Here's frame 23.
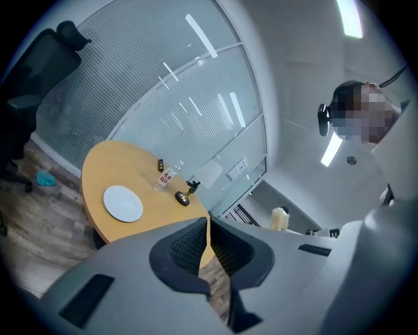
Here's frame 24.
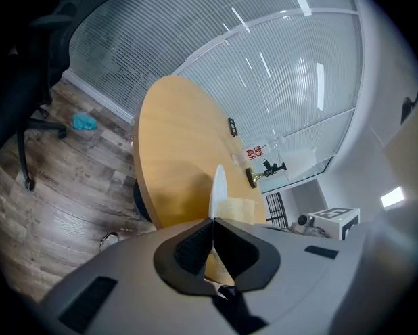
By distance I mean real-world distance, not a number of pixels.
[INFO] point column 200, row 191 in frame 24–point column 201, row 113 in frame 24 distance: 0.3 meters
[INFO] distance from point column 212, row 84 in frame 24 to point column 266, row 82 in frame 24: 0.4 meters
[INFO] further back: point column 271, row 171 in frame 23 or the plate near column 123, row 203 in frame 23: point column 271, row 171 in frame 23
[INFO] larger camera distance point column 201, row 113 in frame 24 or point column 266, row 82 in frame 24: point column 266, row 82 in frame 24
